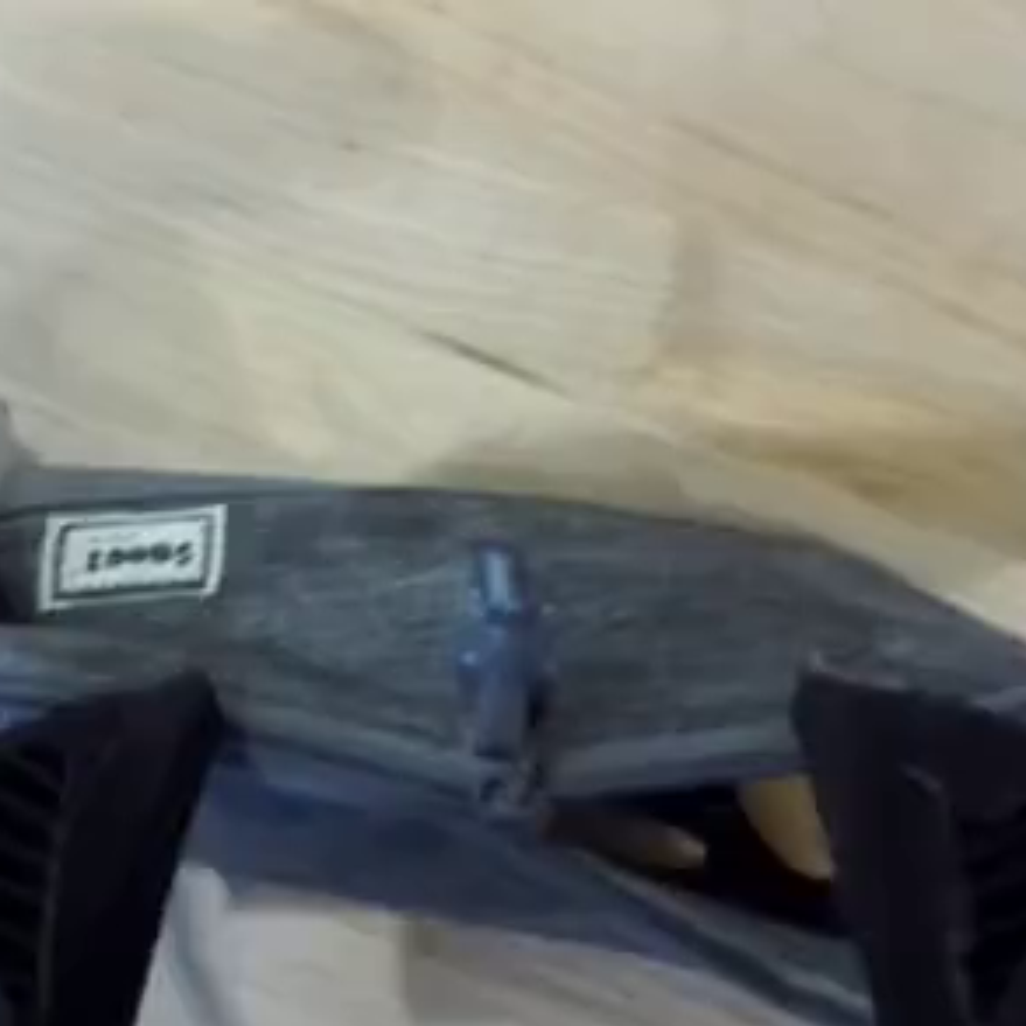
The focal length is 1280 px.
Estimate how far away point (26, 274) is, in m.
0.297
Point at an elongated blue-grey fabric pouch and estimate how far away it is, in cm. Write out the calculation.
Pixel: (555, 653)
Opposite edges: (390, 906), (488, 494)
Size in pixels = √((488 − 390)² + (906 − 494)²) = 423 px
True size ≈ 8.4 cm
Distance from the camera = focal length × true size ÷ size in pixels = 1280 × 8.4 ÷ 423 = 25.4 cm
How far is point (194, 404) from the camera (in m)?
0.298
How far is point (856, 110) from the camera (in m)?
0.292
